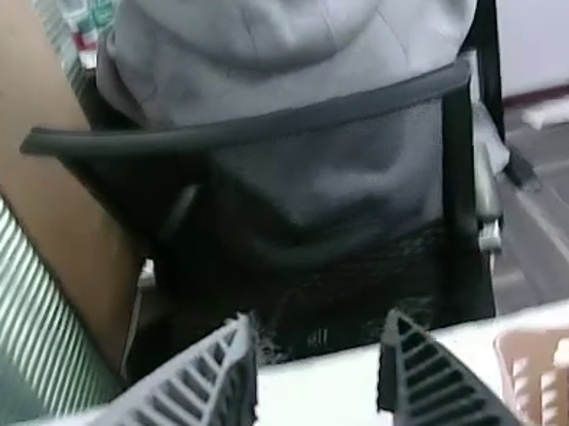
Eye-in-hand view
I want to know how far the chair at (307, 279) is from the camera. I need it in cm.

~80.3 centimeters

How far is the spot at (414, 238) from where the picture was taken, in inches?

~30.9 inches

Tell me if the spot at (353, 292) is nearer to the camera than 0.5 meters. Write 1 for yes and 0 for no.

0

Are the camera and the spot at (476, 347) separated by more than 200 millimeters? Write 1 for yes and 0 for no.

1

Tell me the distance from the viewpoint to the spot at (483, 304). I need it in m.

~0.815 meters

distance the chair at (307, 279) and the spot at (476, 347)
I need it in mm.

~284 millimeters

